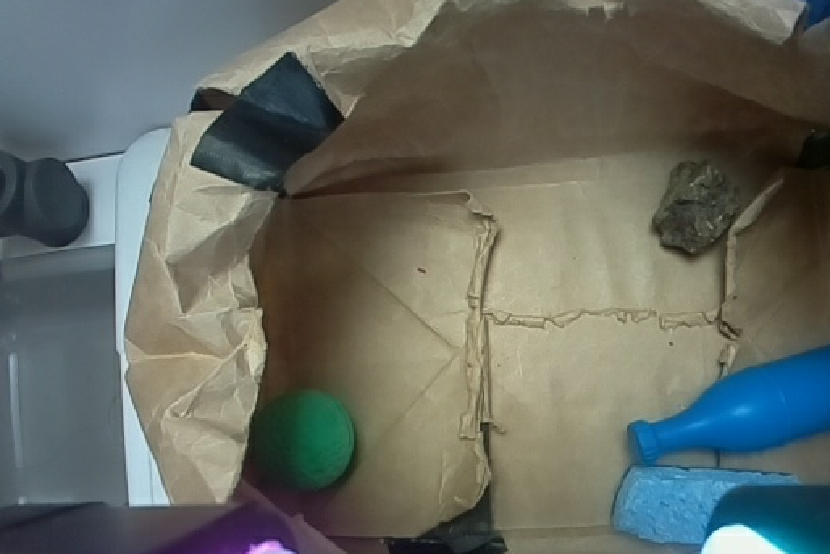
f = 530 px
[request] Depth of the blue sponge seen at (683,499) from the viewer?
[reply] about 20.5 centimeters
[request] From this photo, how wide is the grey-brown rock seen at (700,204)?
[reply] about 3.0 centimeters
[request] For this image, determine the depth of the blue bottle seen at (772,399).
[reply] about 20.1 centimeters
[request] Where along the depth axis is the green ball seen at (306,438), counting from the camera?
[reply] about 20.1 centimeters
